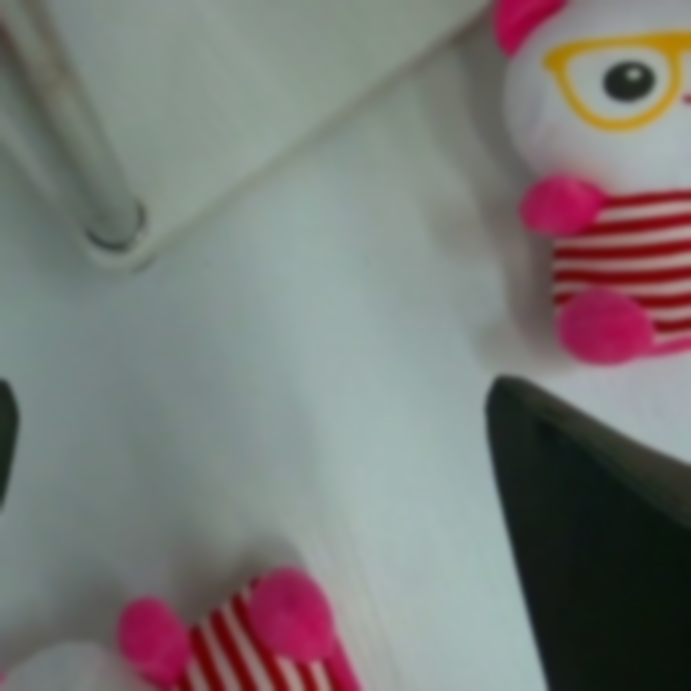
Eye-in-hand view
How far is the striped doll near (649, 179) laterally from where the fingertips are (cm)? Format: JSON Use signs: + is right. {"right_cm": 18.6}
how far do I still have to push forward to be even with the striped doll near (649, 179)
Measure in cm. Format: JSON {"result_cm": 20.9}
